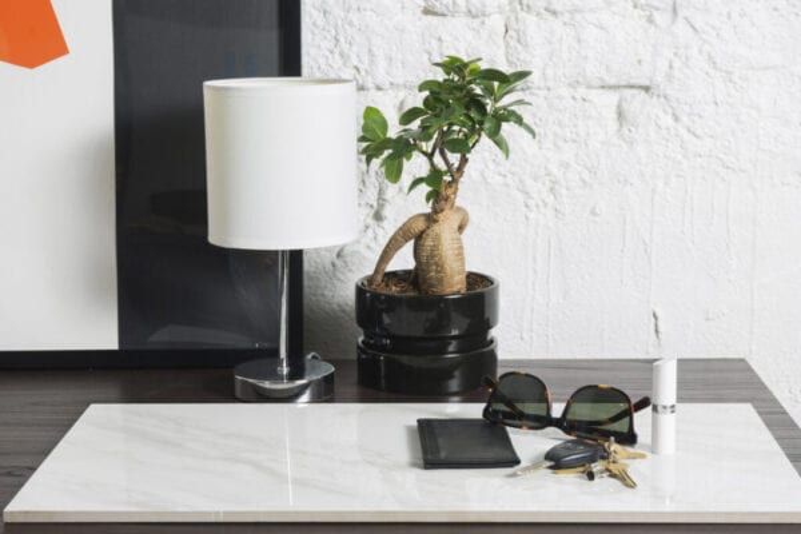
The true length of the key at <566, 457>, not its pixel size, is 0.09 metres.
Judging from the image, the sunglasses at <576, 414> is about 0.14 metres long.
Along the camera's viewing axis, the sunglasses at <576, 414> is 1.74 metres out.
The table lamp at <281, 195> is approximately 0.15 metres in width.
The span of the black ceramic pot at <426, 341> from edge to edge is 0.14 metres.
